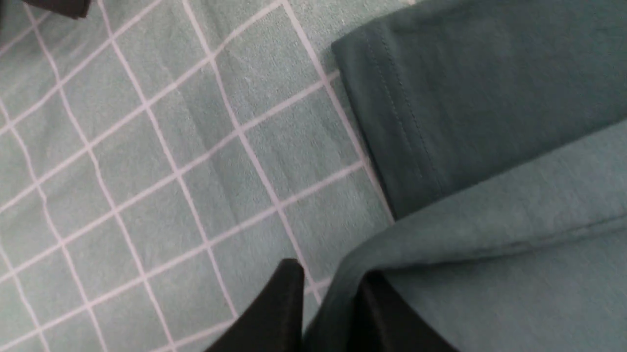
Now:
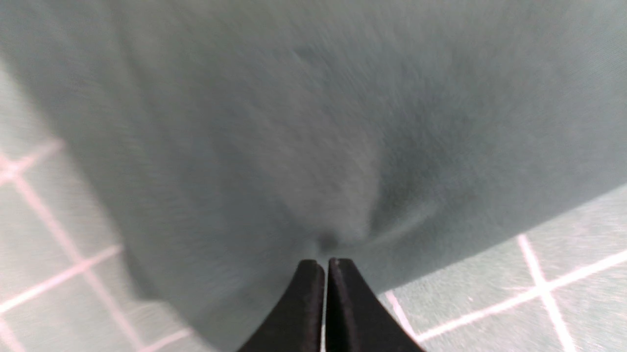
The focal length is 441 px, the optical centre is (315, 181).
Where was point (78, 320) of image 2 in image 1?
out of view
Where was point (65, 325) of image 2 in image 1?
out of view
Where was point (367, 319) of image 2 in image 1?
on the gripper
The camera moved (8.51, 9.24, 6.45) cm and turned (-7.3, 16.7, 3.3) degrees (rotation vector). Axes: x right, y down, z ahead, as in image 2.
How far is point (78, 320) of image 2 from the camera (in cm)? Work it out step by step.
Same point in image 1: out of view, so can't triangulate
Estimated depth ≈ 16.7 cm
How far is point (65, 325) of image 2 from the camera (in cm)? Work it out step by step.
Same point in image 1: out of view, so can't triangulate
Estimated depth ≈ 16.8 cm
